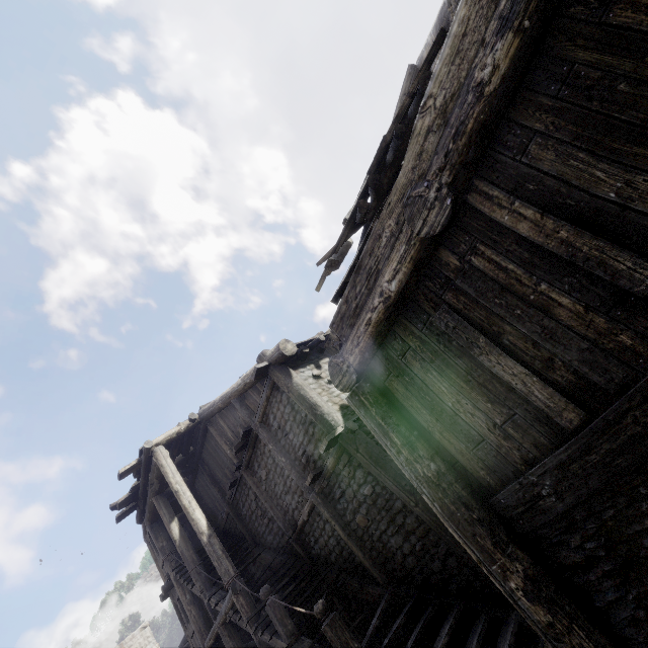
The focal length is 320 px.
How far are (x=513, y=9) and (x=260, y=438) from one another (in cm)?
1092

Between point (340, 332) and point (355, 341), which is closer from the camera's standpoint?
point (355, 341)

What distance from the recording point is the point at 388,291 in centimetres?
386

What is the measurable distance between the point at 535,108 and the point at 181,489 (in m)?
12.5

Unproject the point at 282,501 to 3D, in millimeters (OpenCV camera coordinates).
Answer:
(-1322, 5729, 10445)

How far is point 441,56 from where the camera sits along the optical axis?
10.2ft

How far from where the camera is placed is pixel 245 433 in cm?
1065

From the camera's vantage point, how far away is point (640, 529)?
8.88 feet

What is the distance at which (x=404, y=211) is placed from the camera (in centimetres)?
356

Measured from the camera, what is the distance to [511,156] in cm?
289

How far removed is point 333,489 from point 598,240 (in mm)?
8129

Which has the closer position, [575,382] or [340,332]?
[575,382]

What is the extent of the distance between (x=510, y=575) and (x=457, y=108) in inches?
181

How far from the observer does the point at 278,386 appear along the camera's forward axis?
958cm

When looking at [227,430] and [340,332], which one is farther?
[227,430]

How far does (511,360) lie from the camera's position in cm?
310

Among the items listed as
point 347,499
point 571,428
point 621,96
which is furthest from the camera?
point 347,499

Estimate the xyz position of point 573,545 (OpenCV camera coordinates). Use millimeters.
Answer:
(2371, 2102, 3078)

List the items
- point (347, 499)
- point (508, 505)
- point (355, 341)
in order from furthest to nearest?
point (347, 499), point (355, 341), point (508, 505)

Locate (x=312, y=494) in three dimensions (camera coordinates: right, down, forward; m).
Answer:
(-0.32, 4.73, 8.98)

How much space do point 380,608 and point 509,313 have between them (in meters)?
7.69

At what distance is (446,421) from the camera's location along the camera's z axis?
12.5 ft

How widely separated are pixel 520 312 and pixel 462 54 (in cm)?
244
